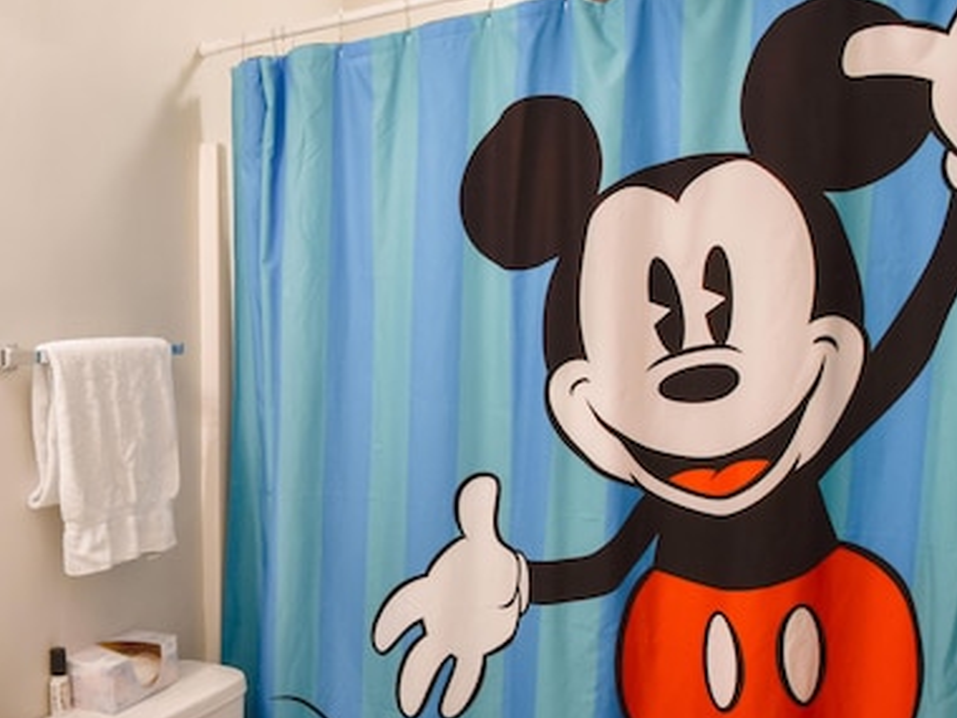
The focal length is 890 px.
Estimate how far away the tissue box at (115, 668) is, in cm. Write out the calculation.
Endpoints: (71, 685), (178, 662)
Physical size ~ 21.6 cm
Apparent size = sqrt((178 - 71)**2 + (685 - 662)**2) = 109 px
Distance = focal length * physical size / apparent size = 890 * 21.6 / 109 = 176.4 cm
